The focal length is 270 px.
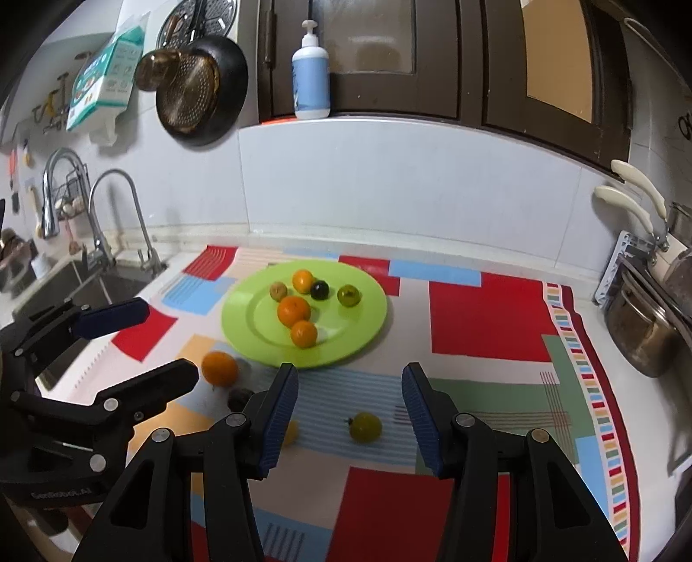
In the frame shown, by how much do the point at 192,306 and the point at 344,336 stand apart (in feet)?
0.81

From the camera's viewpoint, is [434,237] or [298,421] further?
[434,237]

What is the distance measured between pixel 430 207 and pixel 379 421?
323mm

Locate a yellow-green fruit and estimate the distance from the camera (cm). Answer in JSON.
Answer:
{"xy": [366, 427], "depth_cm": 20.2}

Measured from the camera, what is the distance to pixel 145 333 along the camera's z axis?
12.04 inches

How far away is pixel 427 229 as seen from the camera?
41.2 centimetres

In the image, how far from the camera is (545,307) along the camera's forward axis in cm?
35.6

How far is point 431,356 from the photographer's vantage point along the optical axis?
294mm

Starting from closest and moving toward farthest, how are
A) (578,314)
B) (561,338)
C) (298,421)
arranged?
(298,421), (561,338), (578,314)

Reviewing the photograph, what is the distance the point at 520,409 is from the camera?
0.22 m

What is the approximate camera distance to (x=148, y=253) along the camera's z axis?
446 millimetres

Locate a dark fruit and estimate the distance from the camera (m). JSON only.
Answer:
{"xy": [240, 397], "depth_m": 0.218}

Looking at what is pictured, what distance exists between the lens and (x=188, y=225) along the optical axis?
1.653 feet

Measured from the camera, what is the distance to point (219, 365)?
0.24 m

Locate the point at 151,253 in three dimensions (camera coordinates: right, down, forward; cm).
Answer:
(-42.6, -9.4, 45.0)

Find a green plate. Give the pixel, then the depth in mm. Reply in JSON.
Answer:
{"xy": [368, 320], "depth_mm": 321}

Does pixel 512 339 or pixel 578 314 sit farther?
pixel 578 314

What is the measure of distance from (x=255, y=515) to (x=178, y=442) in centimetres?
15.3

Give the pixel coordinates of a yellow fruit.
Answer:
(289, 432)

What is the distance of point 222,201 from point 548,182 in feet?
1.92

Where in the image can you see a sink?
(82, 280)

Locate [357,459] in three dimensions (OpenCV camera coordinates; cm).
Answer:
(0.6, 13.8, 19.8)
